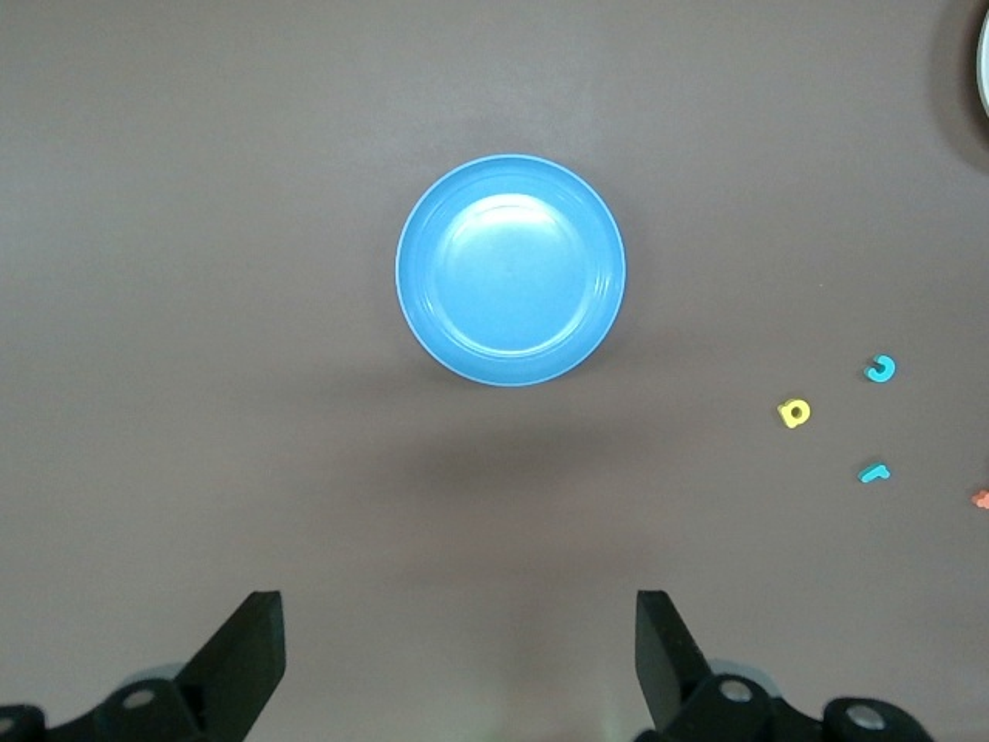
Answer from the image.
Does the blue plate at (510, 263) lie on the left-hand or right-hand side of the gripper? Answer in a sentence. For the blue plate at (510, 263), it's right.
Along the gripper's pointing direction, would the blue plate at (510, 263) lie beyond a 200 millimetres advance? True or false? True
Looking through the wrist camera, do I go up or down to face the blue plate at (510, 263) head-on? Answer in a sentence. That's a move up.
